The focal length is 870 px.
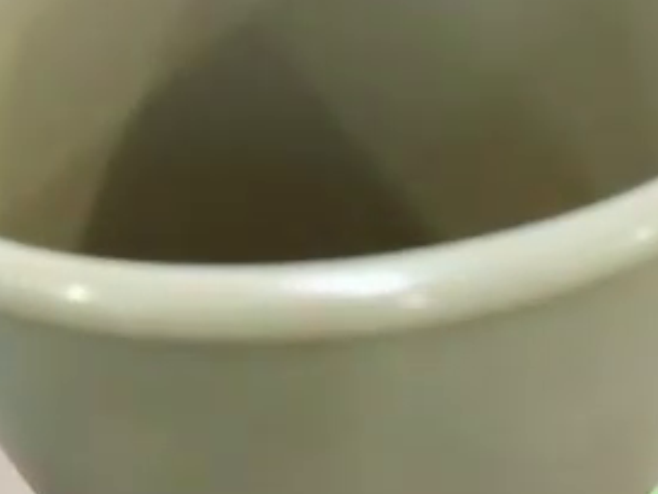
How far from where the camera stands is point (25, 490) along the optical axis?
0.454m

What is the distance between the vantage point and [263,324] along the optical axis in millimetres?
49

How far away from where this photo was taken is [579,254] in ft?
0.163

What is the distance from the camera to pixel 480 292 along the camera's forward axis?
4.9cm
